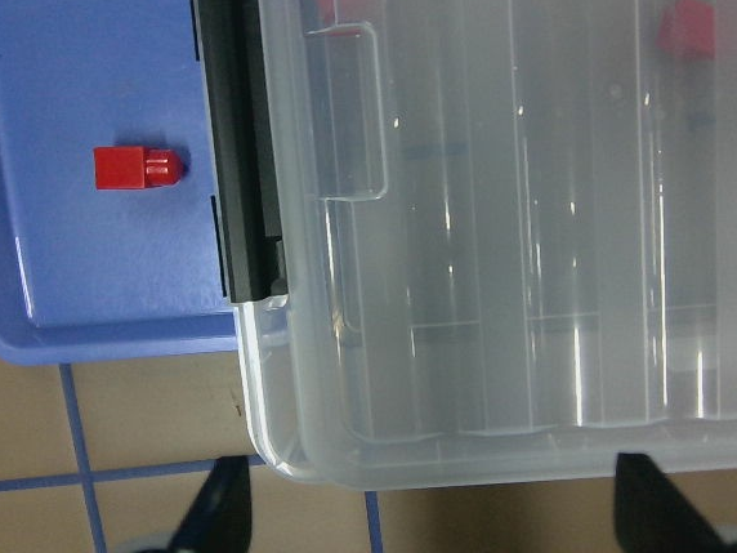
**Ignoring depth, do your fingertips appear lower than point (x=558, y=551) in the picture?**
No.

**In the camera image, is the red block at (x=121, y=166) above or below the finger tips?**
Above.

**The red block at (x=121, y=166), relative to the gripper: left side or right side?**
Left.

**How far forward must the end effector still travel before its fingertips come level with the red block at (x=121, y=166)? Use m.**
0.290 m.

